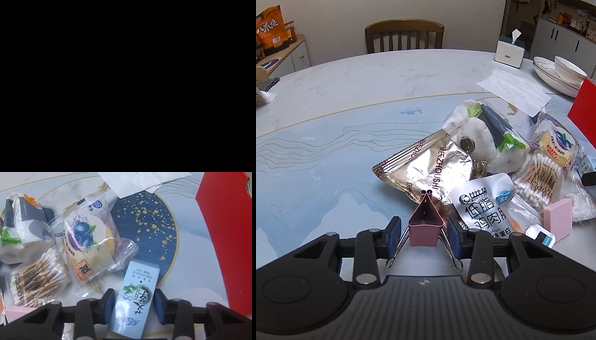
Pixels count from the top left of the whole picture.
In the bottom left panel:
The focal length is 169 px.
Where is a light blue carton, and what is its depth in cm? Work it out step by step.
Position in the image: (135, 297)
Endpoints: (118, 294), (151, 303)
Size in pixels = √((151 − 118)² + (303 − 294)²) = 34 px
Physical size ≈ 2.7 cm
Depth = focal length × physical size ÷ size in pixels = 169 × 2.7 ÷ 34 = 13.4 cm
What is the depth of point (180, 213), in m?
0.245
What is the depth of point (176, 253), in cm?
20.9
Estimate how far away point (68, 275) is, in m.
0.172
